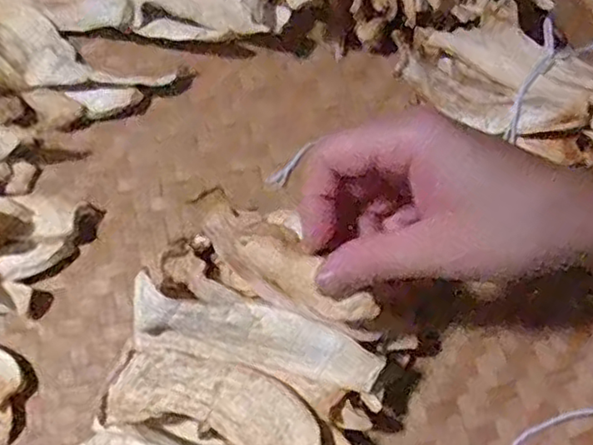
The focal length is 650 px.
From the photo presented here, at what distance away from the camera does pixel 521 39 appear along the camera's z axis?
375mm

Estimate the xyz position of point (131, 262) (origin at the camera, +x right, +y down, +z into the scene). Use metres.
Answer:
(-0.095, 0.022, 0.396)

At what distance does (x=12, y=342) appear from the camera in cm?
38.9

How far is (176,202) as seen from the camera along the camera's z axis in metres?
0.409

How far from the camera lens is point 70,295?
39.5 centimetres

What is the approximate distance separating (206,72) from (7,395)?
0.743 ft

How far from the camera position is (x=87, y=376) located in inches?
14.96

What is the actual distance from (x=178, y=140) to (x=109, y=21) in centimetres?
10.2

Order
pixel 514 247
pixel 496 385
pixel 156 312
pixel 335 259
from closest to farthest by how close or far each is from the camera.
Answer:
1. pixel 514 247
2. pixel 335 259
3. pixel 156 312
4. pixel 496 385

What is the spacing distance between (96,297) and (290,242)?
0.152 metres

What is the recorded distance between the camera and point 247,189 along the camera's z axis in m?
0.409

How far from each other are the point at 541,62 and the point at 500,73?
2.6 cm

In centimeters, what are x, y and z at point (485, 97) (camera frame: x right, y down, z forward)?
(11.1, -7.4, 36.8)

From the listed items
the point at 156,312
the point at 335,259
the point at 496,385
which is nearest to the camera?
the point at 335,259

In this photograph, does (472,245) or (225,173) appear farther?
(225,173)

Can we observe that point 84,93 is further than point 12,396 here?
Yes

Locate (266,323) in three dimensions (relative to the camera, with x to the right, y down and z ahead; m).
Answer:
(-0.013, 0.048, 0.320)

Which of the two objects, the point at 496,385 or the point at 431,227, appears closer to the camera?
the point at 431,227

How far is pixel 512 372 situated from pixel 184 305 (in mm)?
189

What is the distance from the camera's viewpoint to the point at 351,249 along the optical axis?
0.899 feet

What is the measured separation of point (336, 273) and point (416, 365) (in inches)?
4.79

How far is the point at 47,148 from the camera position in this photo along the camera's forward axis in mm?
432

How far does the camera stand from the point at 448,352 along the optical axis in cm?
37.3
